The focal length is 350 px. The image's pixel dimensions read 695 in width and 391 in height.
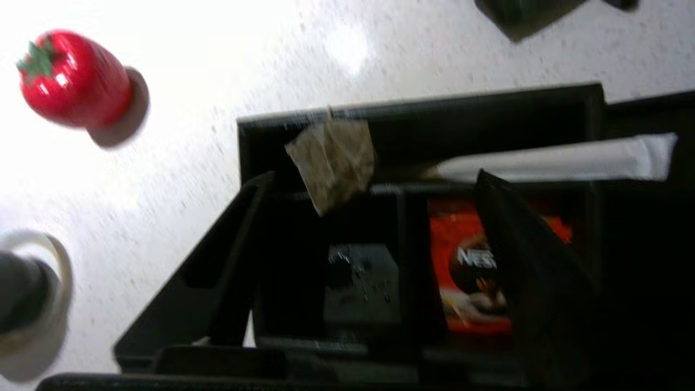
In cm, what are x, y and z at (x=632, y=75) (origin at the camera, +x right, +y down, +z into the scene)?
(17.7, -7.7, 21.5)

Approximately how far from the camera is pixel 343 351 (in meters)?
0.17

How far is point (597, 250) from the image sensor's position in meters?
0.14

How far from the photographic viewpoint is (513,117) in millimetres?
147

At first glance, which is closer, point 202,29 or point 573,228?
point 573,228

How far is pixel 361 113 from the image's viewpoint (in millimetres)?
159

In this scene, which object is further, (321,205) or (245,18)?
(245,18)

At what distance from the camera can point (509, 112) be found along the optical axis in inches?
5.74

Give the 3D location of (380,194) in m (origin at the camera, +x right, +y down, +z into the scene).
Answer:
(0.014, -0.002, 0.162)

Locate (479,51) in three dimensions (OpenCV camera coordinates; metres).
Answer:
(0.092, -0.104, 0.244)

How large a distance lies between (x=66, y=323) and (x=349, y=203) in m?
0.30

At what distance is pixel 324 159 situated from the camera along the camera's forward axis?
15.6cm

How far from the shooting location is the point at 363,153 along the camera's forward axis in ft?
0.51

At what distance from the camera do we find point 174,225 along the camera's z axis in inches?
11.10

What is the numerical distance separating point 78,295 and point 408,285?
11.74 inches

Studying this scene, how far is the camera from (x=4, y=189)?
0.35 m

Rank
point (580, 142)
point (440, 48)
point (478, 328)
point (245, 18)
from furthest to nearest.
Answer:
point (245, 18) → point (440, 48) → point (478, 328) → point (580, 142)

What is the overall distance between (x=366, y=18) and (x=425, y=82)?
0.230 feet

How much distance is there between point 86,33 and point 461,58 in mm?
376

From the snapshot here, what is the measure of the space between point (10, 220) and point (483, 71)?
0.46 metres

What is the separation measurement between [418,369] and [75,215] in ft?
1.08

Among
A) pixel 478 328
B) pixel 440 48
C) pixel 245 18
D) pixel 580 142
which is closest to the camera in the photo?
pixel 580 142

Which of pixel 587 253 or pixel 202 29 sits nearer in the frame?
pixel 587 253
